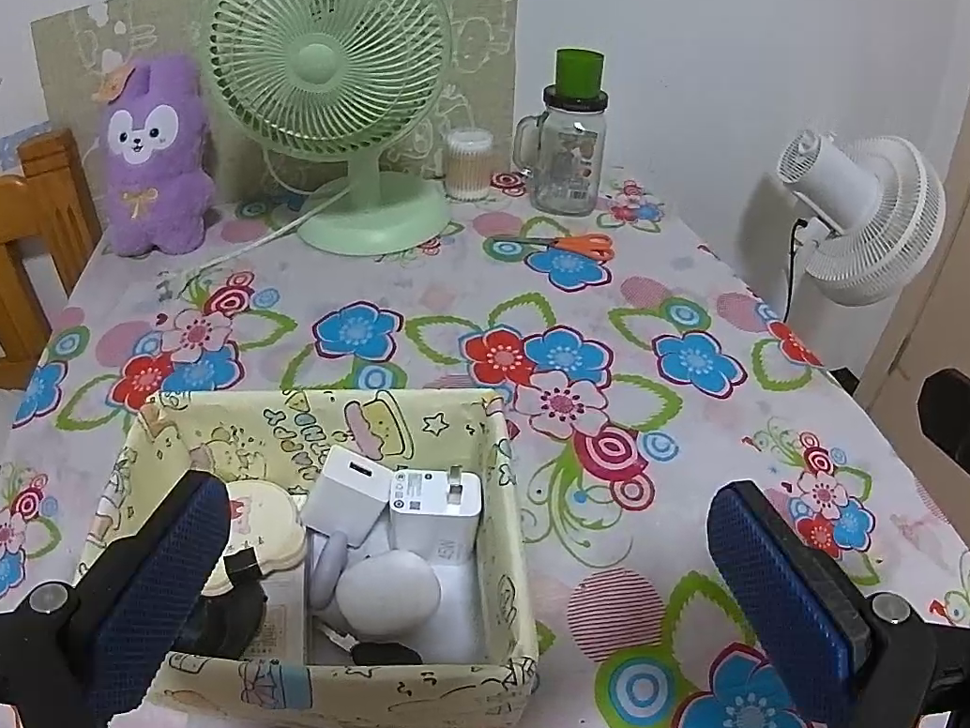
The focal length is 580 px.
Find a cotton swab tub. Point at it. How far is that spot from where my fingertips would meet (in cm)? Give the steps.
Where the fingertips would meet: pixel (463, 461), depth ≈ 13.1 cm
Cotton swab tub: pixel (469, 163), depth ≈ 67.1 cm
Ahead = object depth - fingertip depth = 67.1 - 13.1 = 54.0 cm
Right of the fingertips ≈ 0.6 cm
Down from the fingertips ≈ -21.0 cm
Straight-line distance = √(ahead² + right² + down²) = √(54.0² + 0.6² + (-21.0)²) = 57.9 cm
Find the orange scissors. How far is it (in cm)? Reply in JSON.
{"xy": [582, 245], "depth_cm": 61.2}
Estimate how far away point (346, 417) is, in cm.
29.9
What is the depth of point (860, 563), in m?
0.296
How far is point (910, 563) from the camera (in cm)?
28.7
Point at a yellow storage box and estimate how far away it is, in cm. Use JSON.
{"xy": [310, 689], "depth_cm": 17.2}
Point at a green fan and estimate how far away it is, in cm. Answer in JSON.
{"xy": [328, 79], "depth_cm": 43.7}
